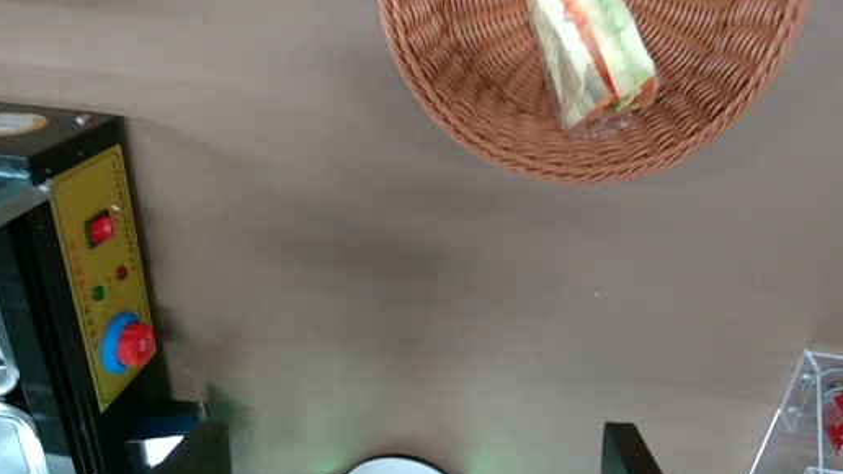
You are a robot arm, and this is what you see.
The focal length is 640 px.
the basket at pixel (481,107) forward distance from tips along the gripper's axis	35.6 centimetres
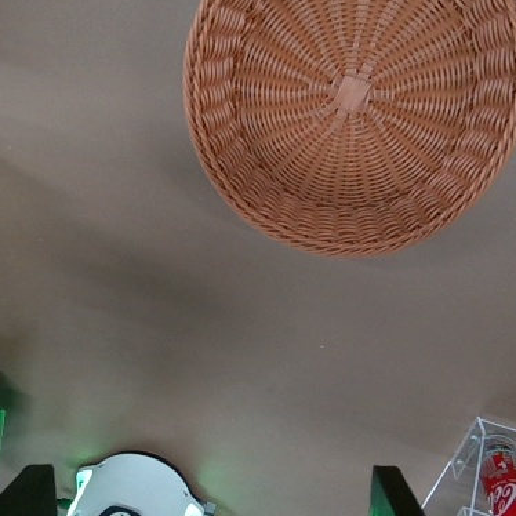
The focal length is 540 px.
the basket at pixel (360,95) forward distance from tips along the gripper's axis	36.7 centimetres
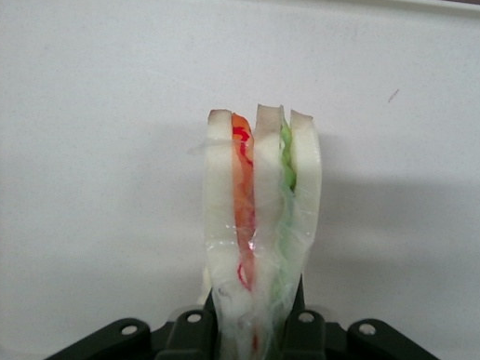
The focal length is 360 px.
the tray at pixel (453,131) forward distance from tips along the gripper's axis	7.5 centimetres
